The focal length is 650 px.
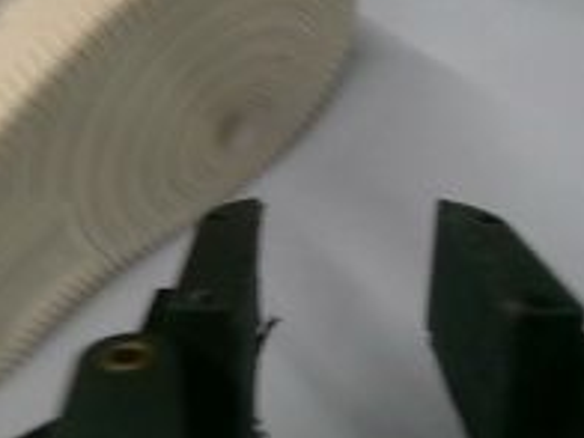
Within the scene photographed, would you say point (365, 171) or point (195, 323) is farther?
point (365, 171)

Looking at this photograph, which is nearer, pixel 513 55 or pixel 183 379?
pixel 183 379

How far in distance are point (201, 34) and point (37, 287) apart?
0.064 metres

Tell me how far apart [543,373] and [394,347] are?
0.077m

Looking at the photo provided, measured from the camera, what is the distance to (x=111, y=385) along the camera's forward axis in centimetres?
6.5

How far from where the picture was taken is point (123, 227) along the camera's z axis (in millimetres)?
146

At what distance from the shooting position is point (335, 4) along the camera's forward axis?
149mm

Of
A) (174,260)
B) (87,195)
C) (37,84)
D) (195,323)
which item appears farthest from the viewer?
(174,260)

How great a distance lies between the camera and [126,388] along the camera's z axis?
0.065m

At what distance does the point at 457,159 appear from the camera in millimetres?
169

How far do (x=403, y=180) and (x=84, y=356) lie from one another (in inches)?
4.49

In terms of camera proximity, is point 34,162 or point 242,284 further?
point 34,162

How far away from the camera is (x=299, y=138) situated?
179mm

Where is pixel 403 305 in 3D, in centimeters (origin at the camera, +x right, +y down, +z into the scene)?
(2.6, 2.0, 15.3)

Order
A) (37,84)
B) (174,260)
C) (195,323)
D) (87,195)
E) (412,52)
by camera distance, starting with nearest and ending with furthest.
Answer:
(195,323), (37,84), (87,195), (174,260), (412,52)

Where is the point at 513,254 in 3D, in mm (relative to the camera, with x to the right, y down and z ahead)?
(29, 5, 84)

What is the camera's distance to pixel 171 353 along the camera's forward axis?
0.071m

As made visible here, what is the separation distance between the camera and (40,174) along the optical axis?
0.388 feet

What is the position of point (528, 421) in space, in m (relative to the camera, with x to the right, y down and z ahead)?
(0.027, 0.023, 0.075)

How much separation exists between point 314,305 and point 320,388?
0.78 inches

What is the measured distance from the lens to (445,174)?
6.61 inches

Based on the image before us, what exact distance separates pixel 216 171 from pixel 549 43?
0.102m
